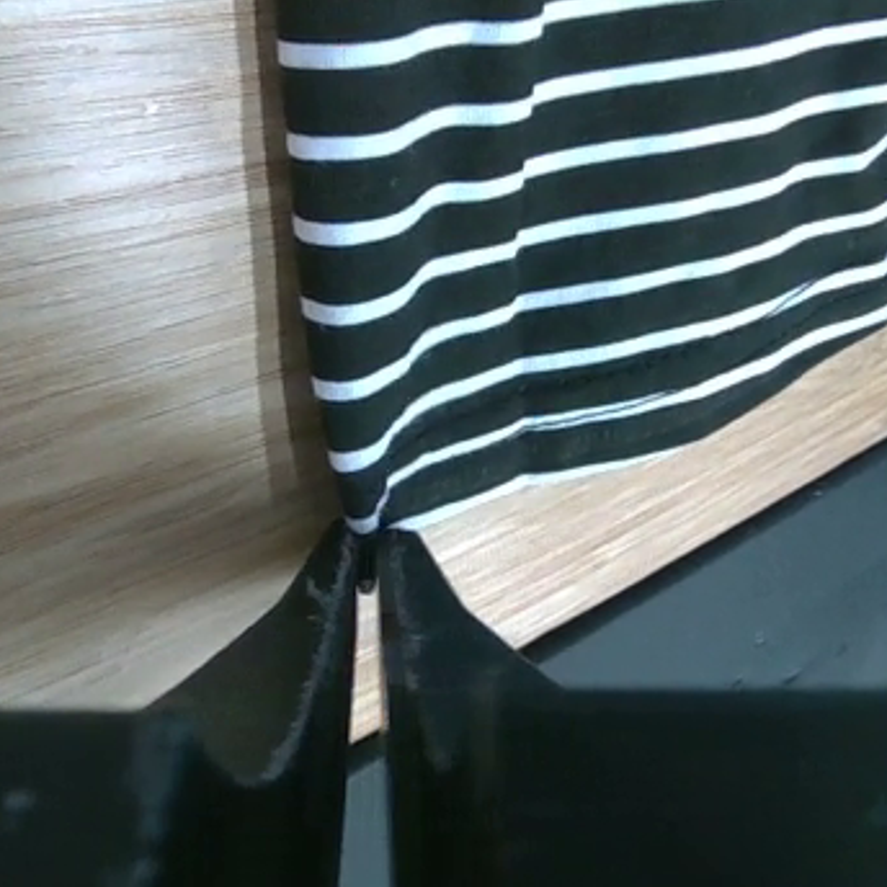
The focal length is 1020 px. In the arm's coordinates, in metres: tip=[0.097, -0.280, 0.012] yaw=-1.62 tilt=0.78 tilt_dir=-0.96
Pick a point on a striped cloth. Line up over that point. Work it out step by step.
Striped cloth: pixel (651, 78)
Where the gripper would land: (355, 540)
Error right in the picture ≈ 0.051 m
Error up in the picture ≈ 0.063 m
Picture right, in the arm's axes = (cos(yaw), sin(yaw)) = (cos(-1.62), sin(-1.62)) = (-0.049, -0.999)
Picture up, in the arm's axes = (-sin(yaw), cos(yaw)) = (0.999, -0.049)
Move = error right × picture right + error up × picture up = 0.051 × (-0.049, -0.999) + 0.063 × (0.999, -0.049) = (0.060, -0.054) m
Target = tip + move = (0.097, -0.280) + (0.060, -0.054) = (0.157, -0.334) m
Length of the move = √(0.060² + (-0.054)²) = 0.081 m
Lined up before moving (within 0.02 m)? 0.081 ≥ 0.02, so no
